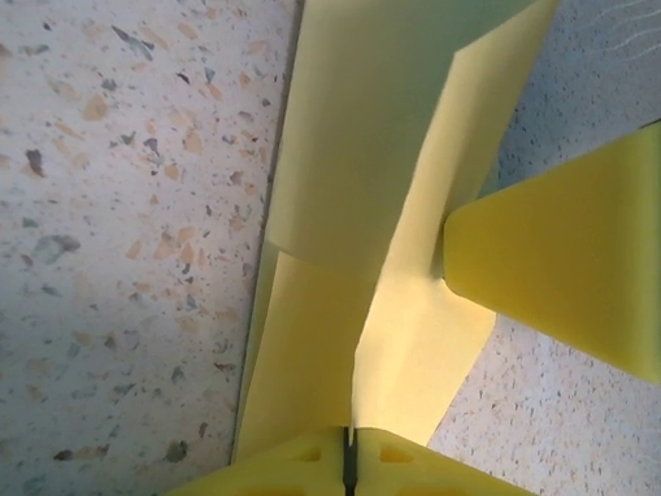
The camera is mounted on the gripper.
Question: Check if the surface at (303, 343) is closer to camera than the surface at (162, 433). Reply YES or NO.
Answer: NO

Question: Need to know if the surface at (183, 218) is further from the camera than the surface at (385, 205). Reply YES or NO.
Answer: NO

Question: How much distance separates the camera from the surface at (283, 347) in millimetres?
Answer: About 97 mm from the camera.

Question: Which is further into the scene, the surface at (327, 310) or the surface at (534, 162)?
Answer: That would be the surface at (534, 162).

